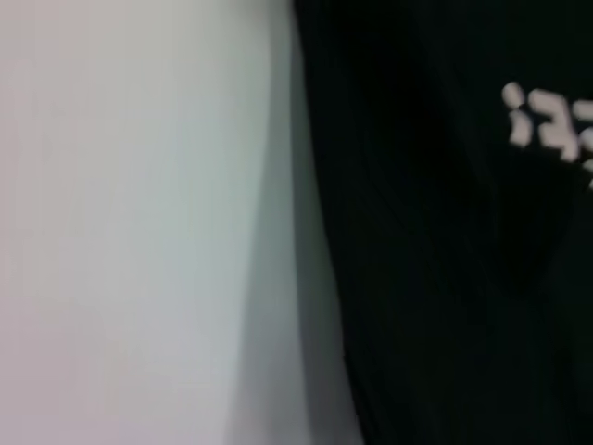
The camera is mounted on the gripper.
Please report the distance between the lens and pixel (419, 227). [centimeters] 25.2 centimeters from the camera.
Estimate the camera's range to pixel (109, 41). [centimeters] 19.4 centimeters.
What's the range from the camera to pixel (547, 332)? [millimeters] 268 millimeters or so.
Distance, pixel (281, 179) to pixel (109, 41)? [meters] The distance is about 0.078 meters.
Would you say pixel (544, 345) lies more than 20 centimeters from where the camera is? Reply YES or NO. YES
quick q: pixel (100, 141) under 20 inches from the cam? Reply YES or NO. YES
